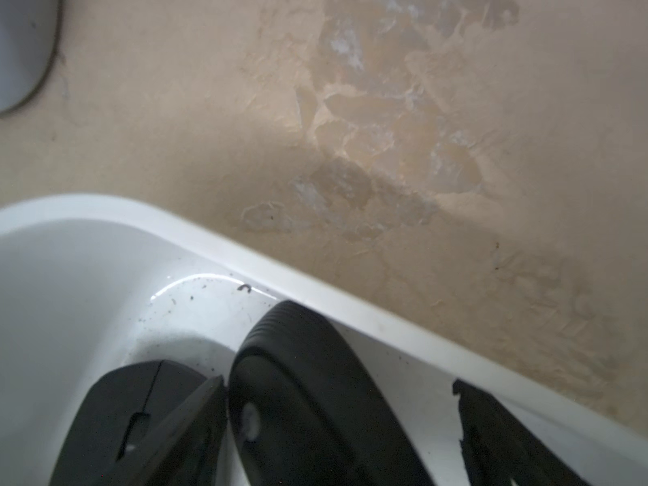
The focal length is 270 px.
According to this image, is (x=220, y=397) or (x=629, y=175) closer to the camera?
(x=220, y=397)

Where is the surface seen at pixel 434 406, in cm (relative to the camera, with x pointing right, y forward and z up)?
(5.1, 12.2, -6.9)

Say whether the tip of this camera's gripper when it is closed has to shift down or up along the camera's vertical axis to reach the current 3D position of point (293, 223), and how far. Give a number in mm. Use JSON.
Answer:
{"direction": "up", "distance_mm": 58}

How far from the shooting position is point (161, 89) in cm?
14.1

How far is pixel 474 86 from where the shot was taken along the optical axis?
133mm

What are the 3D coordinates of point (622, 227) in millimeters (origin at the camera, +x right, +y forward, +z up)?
(147, 123, 7)

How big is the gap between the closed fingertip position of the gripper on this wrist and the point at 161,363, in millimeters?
71

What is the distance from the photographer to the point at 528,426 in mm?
119

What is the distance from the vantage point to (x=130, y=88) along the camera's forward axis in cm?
14.2

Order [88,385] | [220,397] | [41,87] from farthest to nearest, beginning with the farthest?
[41,87]
[88,385]
[220,397]

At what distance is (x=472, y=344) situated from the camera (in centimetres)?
12.3

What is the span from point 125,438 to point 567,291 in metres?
0.193

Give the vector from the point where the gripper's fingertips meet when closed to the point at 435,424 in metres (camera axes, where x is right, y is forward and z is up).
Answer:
(0.044, 0.026, -0.027)

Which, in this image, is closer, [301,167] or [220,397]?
[220,397]

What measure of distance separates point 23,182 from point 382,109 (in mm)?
177

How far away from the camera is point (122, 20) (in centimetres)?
14.5

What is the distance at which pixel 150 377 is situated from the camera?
10.8 centimetres

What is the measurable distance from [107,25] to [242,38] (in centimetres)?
6.9

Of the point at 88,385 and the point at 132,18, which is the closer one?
the point at 88,385

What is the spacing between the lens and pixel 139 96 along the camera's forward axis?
14.1 cm

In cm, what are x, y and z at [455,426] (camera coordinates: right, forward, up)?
(6.0, 12.0, -7.7)

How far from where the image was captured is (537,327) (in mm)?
122

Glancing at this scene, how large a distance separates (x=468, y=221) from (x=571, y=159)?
0.200 feet

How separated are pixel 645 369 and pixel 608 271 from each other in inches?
1.77

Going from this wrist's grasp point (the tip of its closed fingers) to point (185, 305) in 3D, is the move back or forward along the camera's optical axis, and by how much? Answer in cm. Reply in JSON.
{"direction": "forward", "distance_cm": 3.5}

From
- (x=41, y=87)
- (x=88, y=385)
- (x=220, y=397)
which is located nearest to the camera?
(x=220, y=397)
